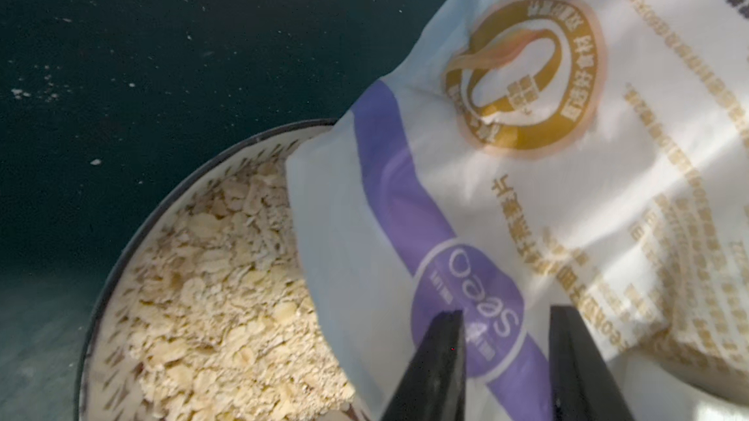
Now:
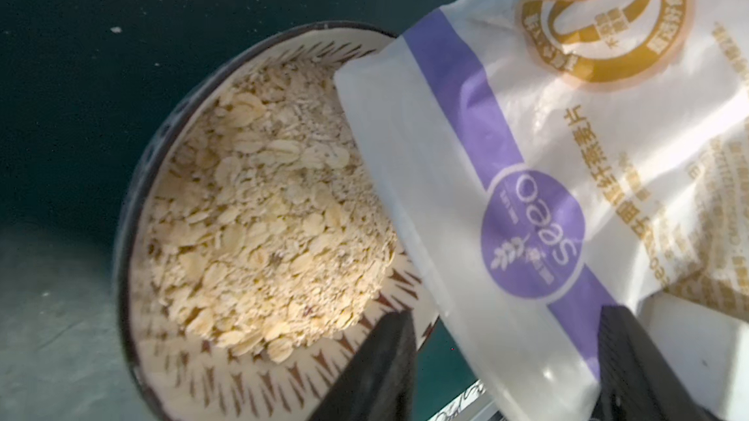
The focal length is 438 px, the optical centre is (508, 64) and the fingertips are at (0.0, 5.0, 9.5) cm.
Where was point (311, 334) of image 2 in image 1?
[318, 409]
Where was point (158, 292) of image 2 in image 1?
[151, 407]
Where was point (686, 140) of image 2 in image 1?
[608, 212]
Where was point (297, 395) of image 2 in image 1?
out of view
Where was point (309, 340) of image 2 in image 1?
[317, 414]
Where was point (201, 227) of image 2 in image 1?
[180, 342]
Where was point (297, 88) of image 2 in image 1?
[253, 195]
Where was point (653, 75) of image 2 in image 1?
[572, 143]
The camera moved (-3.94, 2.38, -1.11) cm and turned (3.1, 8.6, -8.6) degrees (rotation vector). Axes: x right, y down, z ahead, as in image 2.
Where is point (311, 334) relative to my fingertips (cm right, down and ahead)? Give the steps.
Same point in image 1: (318, 409)
Lens distortion: small
With the camera's turn undone = (318, 409) rotated by (-3.1, -8.6, 8.6) degrees = (161, 442)
Disparity in x = 161 - 311 = -150 px
Pixels from centre = 161 - 508 = -347 px
Depth = (focal length * move right - pixels from centre * move ahead) / disparity = (438 * (-3.94) - (-347) * (-1.11)) / (-150) = (-1725.72 - 385.17) / (-150) = -2110.89 / (-150) = 14.1 cm
Right of the camera: about -6.3 cm
Down from the camera: about 8.1 cm
From the fingertips = (right, down, depth) - fingertips = (-6.3, 8.1, 14.1) - (0.0, 5.0, 9.5) = (-6.3, 3.1, 4.6) cm
If I closed now, would that point be between the fingertips? no
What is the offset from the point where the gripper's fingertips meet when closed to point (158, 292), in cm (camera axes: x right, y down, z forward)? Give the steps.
Same point in image 1: (151, 407)
Lens distortion: small
With the camera's turn undone = (151, 407) rotated by (-3.1, -8.6, 8.6) degrees = (-61, 434)
Disparity in x = -61 - 158 = -219 px
Pixels from centre = -61 - 508 = -569 px
Depth = (focal length * move right - pixels from centre * move ahead) / disparity = (438 * (-3.94) - (-569) * (-1.11)) / (-219) = (-1725.72 - 631.59) / (-219) = -2357.31 / (-219) = 10.8 cm
Right of the camera: about -8.7 cm
Down from the camera: about 5.2 cm
From the fingertips = (right, down, depth) - fingertips = (-8.7, 5.2, 10.8) - (0.0, 5.0, 9.5) = (-8.7, 0.2, 1.3) cm
If I closed now, would that point be between the fingertips? no
